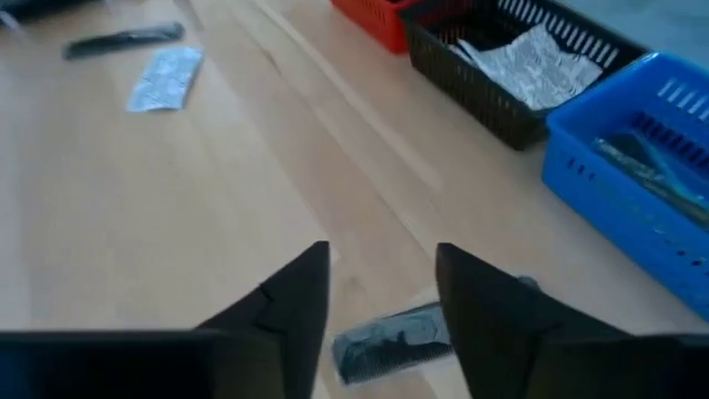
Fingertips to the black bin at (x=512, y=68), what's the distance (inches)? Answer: 10.6 in
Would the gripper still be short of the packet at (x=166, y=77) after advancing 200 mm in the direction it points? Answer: yep
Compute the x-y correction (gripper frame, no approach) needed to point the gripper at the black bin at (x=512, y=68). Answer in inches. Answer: 5.0 in right, 2.0 in up
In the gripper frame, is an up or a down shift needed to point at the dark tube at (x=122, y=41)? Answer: up
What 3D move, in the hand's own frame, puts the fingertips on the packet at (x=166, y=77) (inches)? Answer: 7.6 in left, 1.7 in up, 10.8 in forward
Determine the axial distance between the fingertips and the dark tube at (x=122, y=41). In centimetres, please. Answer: 33.3 cm
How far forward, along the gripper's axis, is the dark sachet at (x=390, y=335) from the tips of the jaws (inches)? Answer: 2.8 in
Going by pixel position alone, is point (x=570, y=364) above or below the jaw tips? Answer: below
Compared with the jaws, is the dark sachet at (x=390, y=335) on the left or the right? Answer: right
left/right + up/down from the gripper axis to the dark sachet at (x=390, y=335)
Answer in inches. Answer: 0.4 in right, 3.6 in down
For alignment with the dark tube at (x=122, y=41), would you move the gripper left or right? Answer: left
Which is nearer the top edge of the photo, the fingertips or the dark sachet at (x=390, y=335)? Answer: the fingertips
